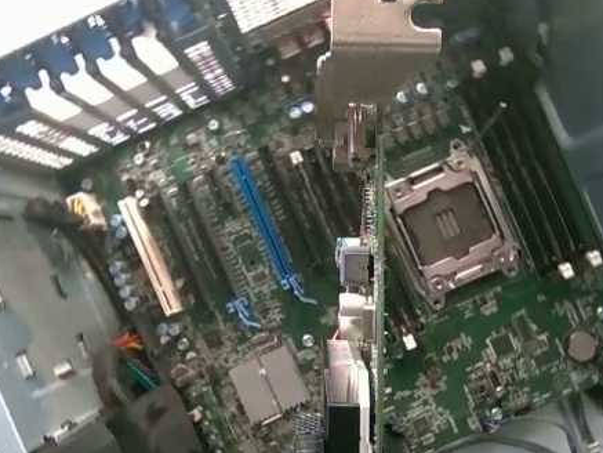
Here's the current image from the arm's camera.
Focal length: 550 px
Q: Determine the physical width of the square processor socket at pixel <450, 224>.
Options: 19.1 cm | 7.4 cm | 11.9 cm
A: 7.4 cm
Q: Tell me how far it is between the square processor socket at pixel <450, 224> and the motherboard at pixel <222, 216>.
Options: 7.7 cm | 15.8 cm
A: 15.8 cm
Q: i need the depth for the motherboard
Options: 55.8 cm | 38.2 cm | 81.6 cm | 26.2 cm
A: 38.2 cm
